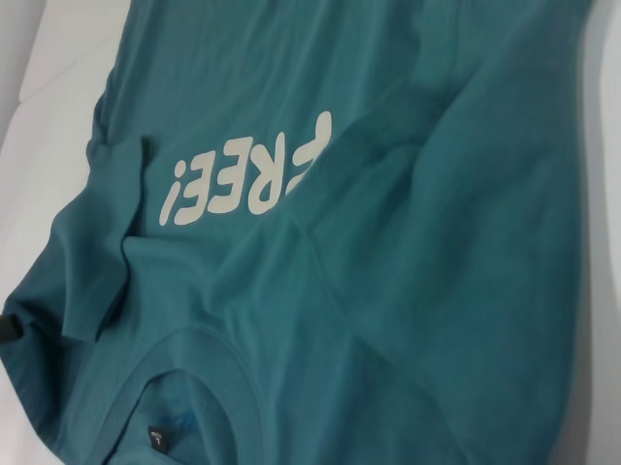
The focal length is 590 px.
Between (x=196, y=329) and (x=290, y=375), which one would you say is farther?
(x=196, y=329)

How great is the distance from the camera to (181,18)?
1.729 feet

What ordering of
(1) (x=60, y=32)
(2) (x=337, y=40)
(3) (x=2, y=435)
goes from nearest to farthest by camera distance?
(2) (x=337, y=40), (3) (x=2, y=435), (1) (x=60, y=32)

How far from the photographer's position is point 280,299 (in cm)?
31.7

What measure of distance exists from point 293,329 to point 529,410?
5.05 inches

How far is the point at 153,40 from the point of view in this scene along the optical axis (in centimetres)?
55.7

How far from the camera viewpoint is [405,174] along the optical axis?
0.28 meters

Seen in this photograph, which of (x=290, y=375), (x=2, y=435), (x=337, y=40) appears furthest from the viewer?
(x=2, y=435)

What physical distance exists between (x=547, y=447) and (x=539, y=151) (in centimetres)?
10.9

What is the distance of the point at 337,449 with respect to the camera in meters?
0.26

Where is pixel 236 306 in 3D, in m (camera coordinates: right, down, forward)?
(-0.047, 0.042, 0.348)

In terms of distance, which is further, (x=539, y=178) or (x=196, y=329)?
(x=196, y=329)

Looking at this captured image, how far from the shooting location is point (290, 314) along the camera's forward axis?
307 mm

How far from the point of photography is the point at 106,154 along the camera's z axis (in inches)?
21.00

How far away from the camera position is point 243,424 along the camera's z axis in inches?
12.39

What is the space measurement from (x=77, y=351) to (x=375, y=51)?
1.116ft

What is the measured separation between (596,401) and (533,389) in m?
0.02

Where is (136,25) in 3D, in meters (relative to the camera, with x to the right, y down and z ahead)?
(-0.182, -0.212, 0.600)

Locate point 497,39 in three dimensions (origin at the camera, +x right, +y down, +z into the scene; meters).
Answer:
(0.079, -0.086, 0.260)

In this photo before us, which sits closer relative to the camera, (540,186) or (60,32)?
(540,186)

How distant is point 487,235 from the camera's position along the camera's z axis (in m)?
0.23

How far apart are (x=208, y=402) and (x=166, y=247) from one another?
12.7 cm

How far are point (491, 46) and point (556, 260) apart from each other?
10.2 cm
